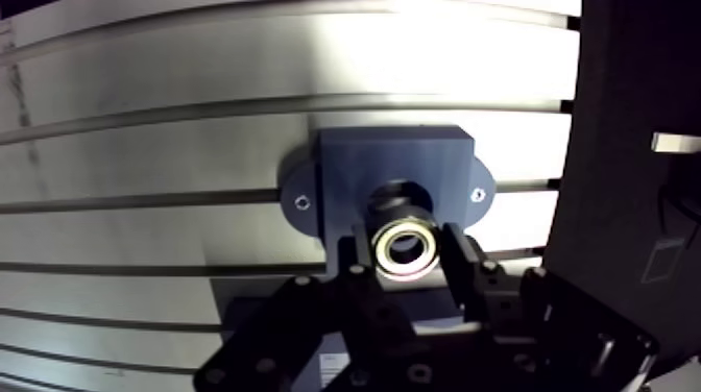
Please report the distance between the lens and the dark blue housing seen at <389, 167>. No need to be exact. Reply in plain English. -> Looking through the camera, the dark blue housing seen at <389, 167> is about 7 inches away.
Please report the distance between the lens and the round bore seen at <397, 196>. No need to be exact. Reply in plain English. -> Looking through the camera, the round bore seen at <397, 196> is about 7 inches away.
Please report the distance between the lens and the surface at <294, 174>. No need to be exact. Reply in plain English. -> Looking through the camera, the surface at <294, 174> is about 8 inches away.
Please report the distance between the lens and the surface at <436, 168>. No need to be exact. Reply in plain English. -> Looking through the camera, the surface at <436, 168> is about 7 inches away.
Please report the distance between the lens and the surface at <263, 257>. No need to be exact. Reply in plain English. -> Looking through the camera, the surface at <263, 257> is about 9 inches away.
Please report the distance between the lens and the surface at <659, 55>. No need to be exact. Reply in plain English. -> Looking through the camera, the surface at <659, 55> is about 42 inches away.
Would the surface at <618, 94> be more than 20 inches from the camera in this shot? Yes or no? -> yes
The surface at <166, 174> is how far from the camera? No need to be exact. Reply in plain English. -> The distance between the lens and the surface at <166, 174> is 8 inches.
